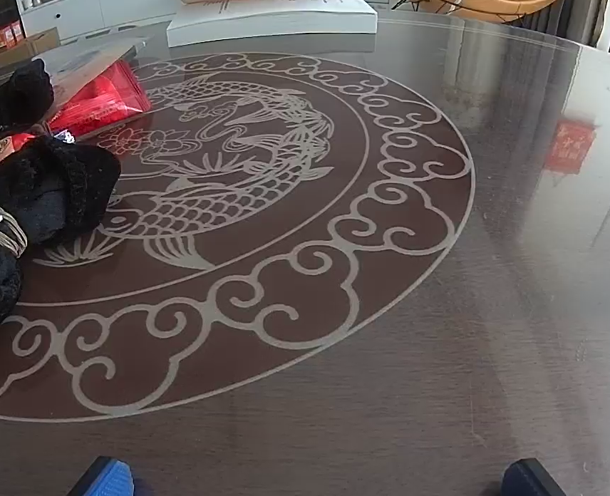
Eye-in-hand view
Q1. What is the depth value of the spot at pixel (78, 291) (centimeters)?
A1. ~15.8 centimetres

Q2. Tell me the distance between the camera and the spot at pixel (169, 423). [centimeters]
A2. ~11.7 centimetres

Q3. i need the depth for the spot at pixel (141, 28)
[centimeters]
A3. ~48.9 centimetres

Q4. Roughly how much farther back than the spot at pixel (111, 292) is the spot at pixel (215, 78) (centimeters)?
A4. ~15.8 centimetres

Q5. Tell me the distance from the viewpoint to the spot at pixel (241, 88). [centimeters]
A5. ~29.4 centimetres

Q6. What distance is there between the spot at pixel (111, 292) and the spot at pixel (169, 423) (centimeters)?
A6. ~6.3 centimetres

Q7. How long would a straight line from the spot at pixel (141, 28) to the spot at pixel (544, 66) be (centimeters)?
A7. ~46.6 centimetres

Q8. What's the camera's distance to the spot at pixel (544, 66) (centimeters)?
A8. ~37.5 centimetres

